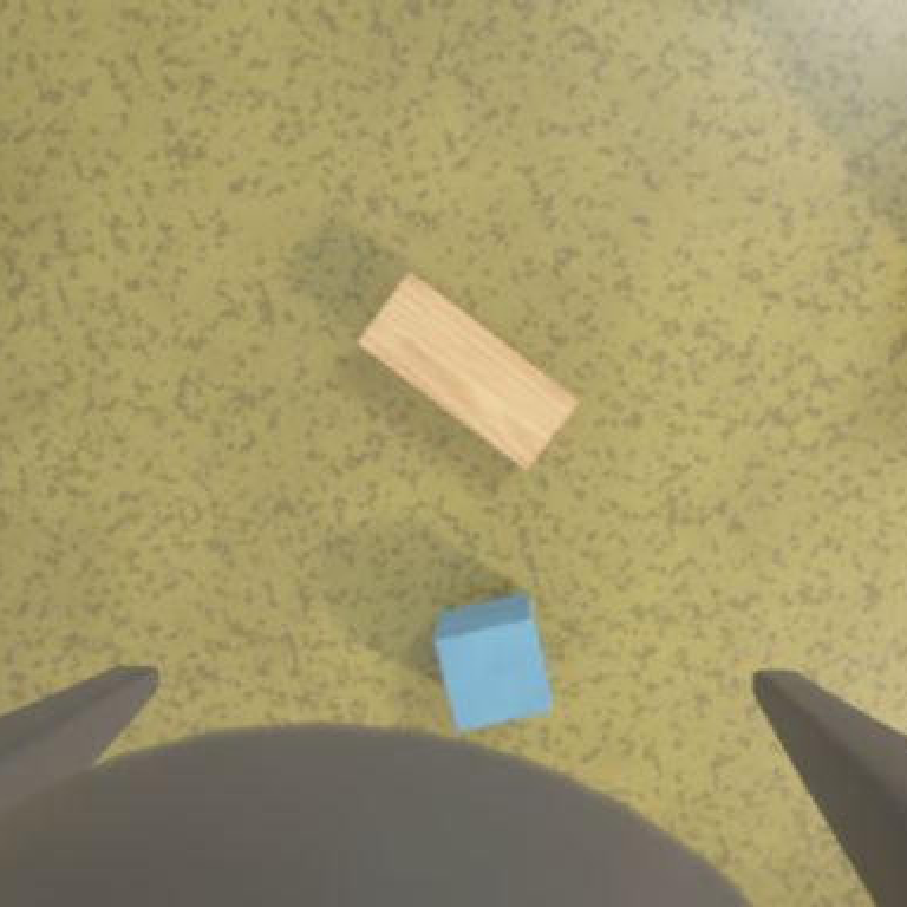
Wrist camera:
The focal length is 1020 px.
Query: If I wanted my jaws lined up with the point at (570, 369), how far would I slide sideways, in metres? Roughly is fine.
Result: Right: 0.03 m
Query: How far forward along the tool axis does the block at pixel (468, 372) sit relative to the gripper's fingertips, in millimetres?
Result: 246 mm
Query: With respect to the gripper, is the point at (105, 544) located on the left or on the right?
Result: Left
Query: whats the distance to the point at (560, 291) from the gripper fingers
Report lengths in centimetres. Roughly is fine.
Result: 28 cm
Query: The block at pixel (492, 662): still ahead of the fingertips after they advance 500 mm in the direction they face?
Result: No
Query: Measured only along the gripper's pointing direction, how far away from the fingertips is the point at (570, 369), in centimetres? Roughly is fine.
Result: 27 cm
